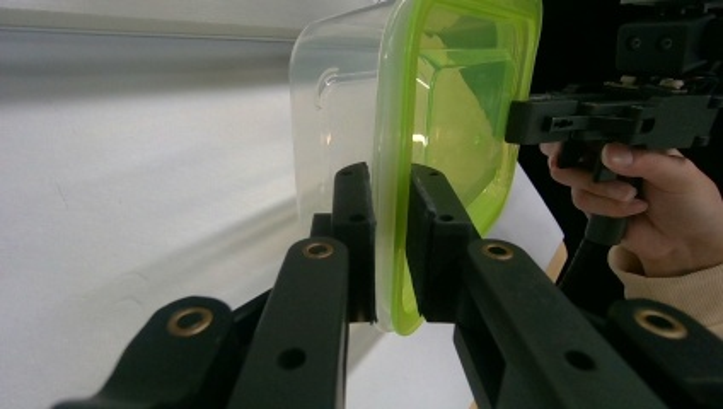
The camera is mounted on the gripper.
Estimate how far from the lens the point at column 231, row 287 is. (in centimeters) 18.1 centimeters.
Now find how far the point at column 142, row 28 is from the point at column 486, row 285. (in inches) 9.3 inches.
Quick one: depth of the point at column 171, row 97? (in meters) 0.206 meters.
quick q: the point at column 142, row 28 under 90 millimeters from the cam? No.
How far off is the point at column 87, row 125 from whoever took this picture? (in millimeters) 172 millimeters.
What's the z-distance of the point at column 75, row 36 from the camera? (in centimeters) 18.6 centimeters.
